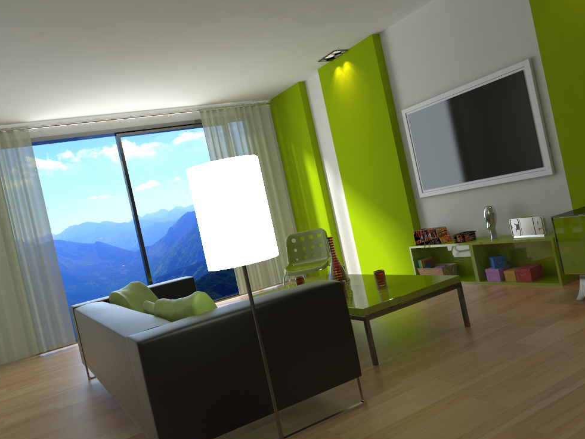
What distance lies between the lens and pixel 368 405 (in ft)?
8.44

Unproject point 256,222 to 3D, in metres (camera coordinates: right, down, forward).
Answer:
(-0.13, 0.01, 1.95)

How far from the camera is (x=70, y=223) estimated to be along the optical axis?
12.1m

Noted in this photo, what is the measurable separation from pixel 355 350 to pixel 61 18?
9.76 feet

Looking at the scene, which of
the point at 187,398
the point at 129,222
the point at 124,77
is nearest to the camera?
the point at 187,398

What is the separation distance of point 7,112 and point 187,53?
2.14m

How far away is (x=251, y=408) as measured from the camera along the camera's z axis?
2295 millimetres

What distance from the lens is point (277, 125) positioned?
25.2 feet

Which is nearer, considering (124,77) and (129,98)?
(124,77)

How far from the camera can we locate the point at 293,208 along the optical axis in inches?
306

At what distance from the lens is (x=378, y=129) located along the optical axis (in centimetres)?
579

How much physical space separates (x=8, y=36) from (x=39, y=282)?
10.3 feet

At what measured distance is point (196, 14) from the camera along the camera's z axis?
4.07m

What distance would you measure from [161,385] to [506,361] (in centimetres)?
176

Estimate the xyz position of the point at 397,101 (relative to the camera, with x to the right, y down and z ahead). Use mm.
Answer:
(1109, -1245, 5597)

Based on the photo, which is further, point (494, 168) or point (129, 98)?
point (129, 98)

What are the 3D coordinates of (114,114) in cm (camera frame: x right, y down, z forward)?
(-223, -131, 659)

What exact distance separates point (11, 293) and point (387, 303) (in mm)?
4546

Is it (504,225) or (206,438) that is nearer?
(206,438)

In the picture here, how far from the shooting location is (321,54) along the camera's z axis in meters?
5.94

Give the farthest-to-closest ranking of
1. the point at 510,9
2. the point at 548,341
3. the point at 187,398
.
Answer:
the point at 510,9
the point at 548,341
the point at 187,398

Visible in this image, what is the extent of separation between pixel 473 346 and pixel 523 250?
5.93ft

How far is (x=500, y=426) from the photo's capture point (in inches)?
82.3
